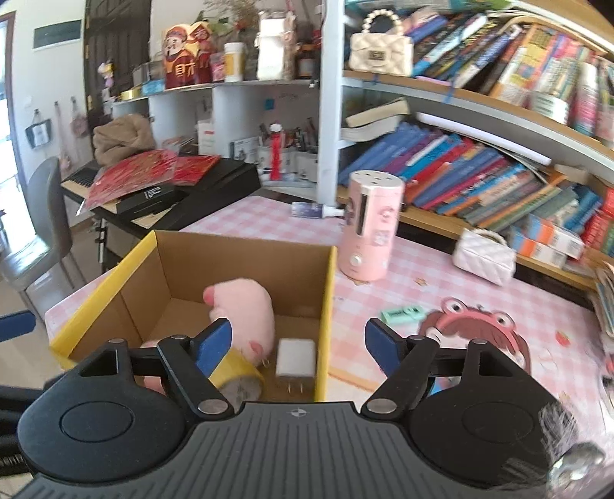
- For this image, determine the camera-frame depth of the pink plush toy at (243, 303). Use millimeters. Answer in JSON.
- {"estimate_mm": 304}
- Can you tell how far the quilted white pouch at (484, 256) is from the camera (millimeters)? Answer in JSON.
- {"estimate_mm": 430}
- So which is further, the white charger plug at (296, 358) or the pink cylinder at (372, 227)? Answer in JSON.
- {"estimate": "pink cylinder"}
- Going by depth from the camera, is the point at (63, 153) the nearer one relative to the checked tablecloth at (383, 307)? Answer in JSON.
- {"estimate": false}
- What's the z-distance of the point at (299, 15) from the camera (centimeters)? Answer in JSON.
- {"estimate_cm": 59.9}
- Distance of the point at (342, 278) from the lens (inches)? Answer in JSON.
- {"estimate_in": 18.0}
